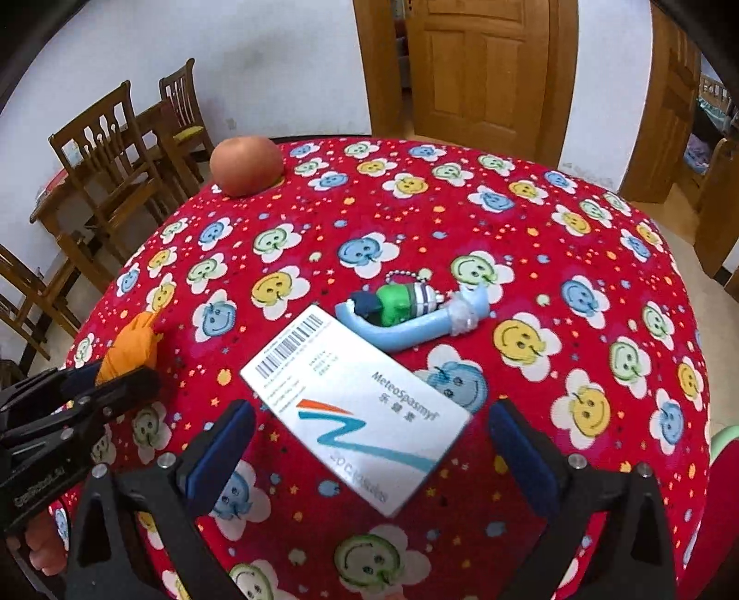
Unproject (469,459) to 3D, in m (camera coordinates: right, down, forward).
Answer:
(0.042, 0.058, 0.104)

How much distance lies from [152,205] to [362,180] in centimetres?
168.7

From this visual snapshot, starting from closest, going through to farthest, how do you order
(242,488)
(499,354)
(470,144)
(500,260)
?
(242,488), (499,354), (500,260), (470,144)

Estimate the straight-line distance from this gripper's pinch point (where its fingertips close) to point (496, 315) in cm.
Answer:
7.7

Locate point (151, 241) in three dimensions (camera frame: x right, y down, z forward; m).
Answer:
(-0.238, -0.086, 0.232)

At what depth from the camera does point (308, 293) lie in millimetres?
162

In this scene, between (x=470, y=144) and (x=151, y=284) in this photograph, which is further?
(x=470, y=144)

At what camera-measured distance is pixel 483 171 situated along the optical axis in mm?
224

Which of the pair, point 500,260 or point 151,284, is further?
point 151,284

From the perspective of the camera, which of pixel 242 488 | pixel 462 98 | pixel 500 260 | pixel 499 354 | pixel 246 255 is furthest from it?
pixel 462 98

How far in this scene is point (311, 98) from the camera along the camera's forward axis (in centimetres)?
120.3

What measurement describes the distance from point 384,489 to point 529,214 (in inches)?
8.27

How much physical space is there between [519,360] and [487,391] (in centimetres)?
2.4

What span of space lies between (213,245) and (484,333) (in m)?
0.21

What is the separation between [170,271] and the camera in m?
0.20

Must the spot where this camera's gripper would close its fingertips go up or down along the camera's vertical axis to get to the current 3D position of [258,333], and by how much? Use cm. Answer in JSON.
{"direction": "up", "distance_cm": 2.9}

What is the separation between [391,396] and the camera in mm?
103

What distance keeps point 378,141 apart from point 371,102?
1.25 metres

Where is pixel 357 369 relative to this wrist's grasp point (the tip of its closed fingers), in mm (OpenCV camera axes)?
(-6, -17, -19)

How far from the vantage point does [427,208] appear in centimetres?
19.6

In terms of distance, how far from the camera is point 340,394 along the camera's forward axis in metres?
0.10

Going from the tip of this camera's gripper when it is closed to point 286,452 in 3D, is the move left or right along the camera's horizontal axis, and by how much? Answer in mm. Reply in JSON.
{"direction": "left", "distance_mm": 39}

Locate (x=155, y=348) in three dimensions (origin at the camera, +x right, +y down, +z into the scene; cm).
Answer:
(-11.8, 1.5, 12.3)

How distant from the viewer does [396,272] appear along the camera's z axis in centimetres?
16.2

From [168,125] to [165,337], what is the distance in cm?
146.1

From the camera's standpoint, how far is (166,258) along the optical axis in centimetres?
20.7
